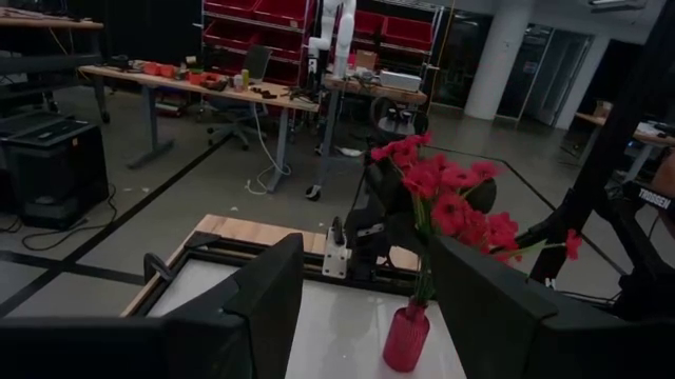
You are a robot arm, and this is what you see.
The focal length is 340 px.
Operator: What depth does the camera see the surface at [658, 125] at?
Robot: 4.47 m.
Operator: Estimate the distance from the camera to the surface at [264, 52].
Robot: 3.43 m.
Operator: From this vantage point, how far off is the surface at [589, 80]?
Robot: 5.89 m.
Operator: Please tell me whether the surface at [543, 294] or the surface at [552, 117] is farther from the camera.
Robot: The surface at [552, 117].
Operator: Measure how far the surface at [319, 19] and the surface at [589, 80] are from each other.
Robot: 5.60 m.
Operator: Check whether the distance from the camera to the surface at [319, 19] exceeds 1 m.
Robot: Yes.
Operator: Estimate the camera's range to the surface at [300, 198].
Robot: 2.93 m.
